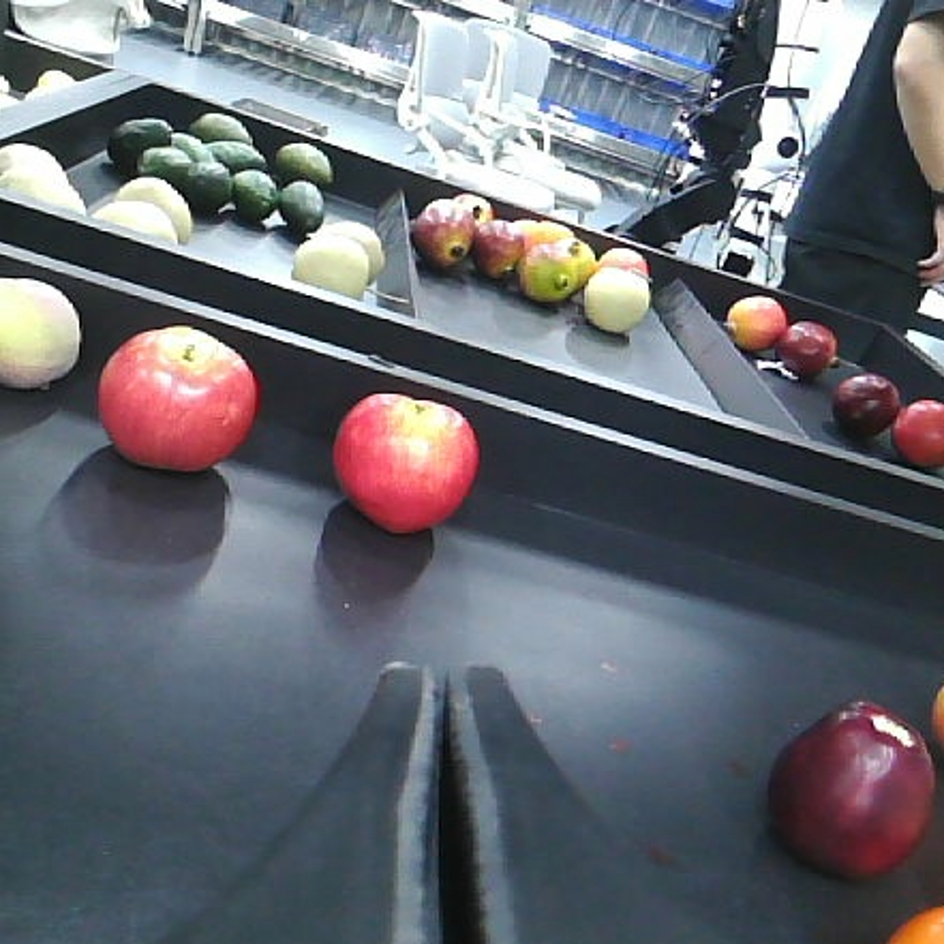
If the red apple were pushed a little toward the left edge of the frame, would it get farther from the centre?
yes
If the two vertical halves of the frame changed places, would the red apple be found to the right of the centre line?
yes
